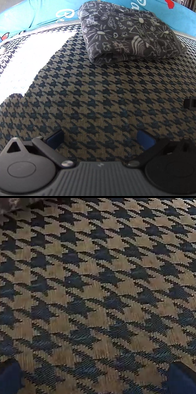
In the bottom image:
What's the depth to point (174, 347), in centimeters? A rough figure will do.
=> about 17 centimeters
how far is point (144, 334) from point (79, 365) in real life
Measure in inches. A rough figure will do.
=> about 2 inches
